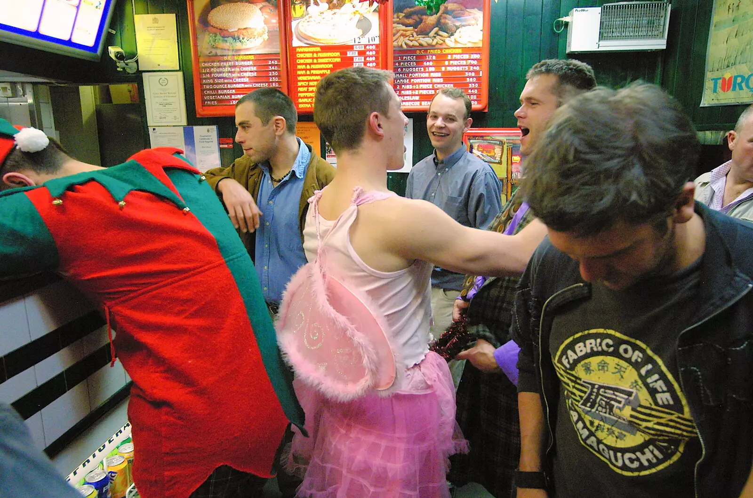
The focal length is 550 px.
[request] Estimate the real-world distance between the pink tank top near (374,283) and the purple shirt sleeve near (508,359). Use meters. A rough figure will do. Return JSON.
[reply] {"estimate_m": 0.36}
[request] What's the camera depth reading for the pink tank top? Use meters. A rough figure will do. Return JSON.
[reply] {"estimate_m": 1.13}
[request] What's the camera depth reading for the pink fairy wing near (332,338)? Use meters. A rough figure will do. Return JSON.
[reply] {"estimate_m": 1.12}
